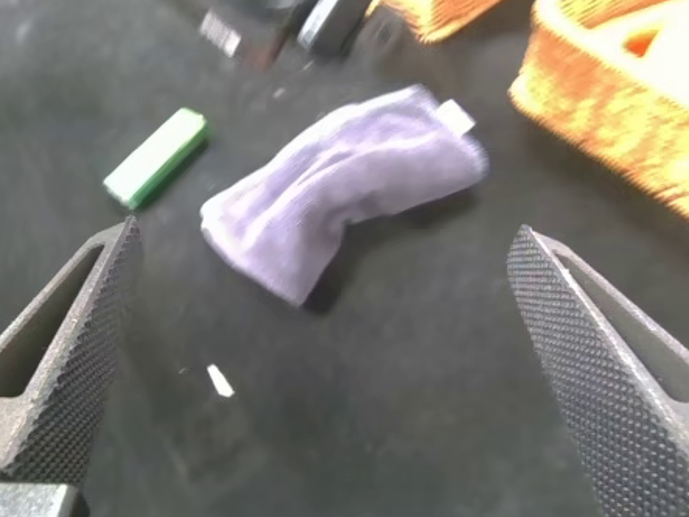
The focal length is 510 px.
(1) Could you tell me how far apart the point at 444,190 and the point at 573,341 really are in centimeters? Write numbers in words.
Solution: Twenty-two centimetres
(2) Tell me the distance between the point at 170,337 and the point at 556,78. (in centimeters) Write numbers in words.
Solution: Twenty-nine centimetres
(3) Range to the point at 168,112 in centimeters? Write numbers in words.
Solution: Forty centimetres
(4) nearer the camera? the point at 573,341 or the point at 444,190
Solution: The point at 573,341
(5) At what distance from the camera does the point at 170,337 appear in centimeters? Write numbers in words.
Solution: Thirty centimetres
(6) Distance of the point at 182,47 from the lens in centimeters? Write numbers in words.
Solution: Forty-four centimetres
